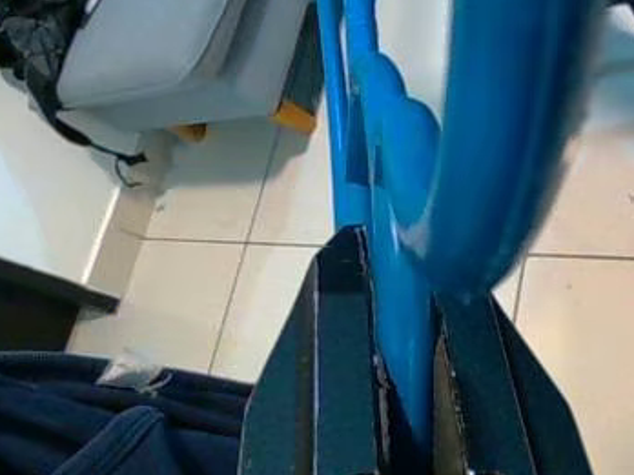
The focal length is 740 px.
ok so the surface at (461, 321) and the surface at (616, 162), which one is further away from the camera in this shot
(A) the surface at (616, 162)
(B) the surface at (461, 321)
(A)
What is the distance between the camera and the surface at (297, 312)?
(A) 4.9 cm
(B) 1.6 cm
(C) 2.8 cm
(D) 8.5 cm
(D)
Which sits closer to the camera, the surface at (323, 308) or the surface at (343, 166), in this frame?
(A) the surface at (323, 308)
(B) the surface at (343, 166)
(A)
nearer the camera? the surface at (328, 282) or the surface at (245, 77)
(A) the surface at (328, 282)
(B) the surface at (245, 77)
(A)
